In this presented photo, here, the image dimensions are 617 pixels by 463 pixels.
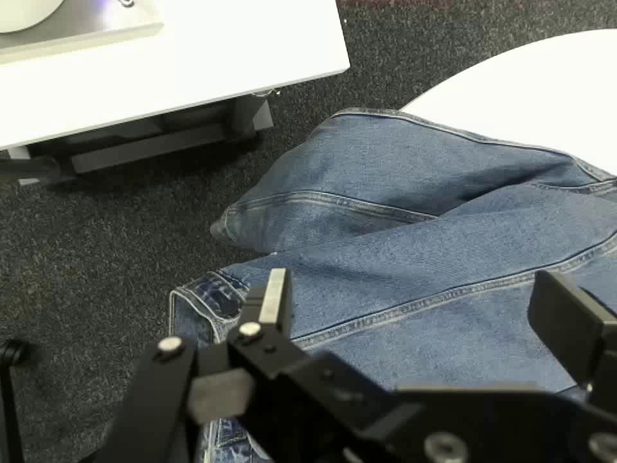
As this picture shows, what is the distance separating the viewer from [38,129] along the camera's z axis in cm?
42.2

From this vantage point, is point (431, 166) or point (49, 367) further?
point (49, 367)

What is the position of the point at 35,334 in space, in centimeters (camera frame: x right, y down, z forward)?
(-70.9, 26.7, 117.1)

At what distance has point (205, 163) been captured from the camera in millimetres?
1199

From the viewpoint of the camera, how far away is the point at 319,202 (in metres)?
0.501

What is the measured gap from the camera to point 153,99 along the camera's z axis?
44.0cm

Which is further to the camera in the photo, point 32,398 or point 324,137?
point 32,398

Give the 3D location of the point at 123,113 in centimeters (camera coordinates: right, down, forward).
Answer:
(-18.0, -11.5, 43.6)

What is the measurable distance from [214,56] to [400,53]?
95.3 cm

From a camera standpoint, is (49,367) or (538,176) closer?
(538,176)

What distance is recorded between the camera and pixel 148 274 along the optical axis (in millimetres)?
1207

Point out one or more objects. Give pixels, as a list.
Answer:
- hem band (217, 292)

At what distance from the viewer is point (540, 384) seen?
1.590ft

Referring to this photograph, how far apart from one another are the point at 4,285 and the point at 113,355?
32.2cm

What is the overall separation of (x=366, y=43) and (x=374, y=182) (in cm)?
88.7

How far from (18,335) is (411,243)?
113.5 centimetres

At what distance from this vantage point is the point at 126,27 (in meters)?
0.409

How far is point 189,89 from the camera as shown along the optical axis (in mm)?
445
